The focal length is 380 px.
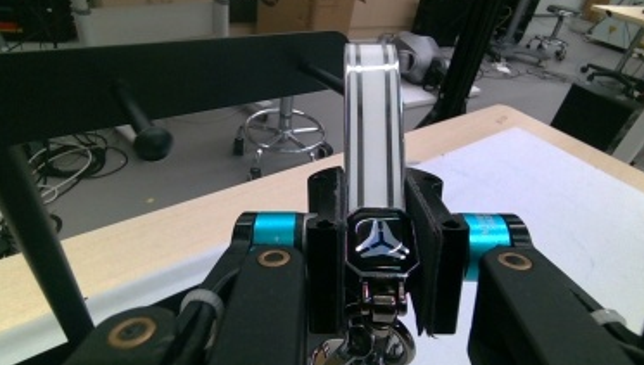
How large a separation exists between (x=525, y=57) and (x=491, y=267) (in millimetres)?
3943

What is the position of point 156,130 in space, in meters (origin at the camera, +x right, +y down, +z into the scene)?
(-0.040, -0.012, 0.091)

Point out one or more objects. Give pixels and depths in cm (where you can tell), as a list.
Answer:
- black stand (142,83): 11.8 cm
- keychain (372,175)

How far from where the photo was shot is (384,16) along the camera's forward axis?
298.3 cm

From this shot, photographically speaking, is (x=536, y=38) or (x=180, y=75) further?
(x=536, y=38)

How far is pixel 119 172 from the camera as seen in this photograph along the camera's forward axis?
1.376 metres

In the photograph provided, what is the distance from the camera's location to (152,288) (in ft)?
0.917

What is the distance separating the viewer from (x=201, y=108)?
13.2 cm

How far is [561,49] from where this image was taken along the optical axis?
345.8 centimetres

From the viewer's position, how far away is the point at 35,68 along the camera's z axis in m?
0.101

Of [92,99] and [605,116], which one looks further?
[605,116]

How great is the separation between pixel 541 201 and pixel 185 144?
141.1 centimetres

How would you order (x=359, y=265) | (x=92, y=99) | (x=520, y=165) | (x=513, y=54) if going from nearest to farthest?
(x=359, y=265) < (x=92, y=99) < (x=520, y=165) < (x=513, y=54)

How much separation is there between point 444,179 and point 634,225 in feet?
0.723

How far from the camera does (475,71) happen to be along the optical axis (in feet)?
4.422

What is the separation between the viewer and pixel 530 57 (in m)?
3.384

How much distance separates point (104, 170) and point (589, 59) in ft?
14.485

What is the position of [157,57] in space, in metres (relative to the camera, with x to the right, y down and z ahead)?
(-0.051, -0.039, 0.118)
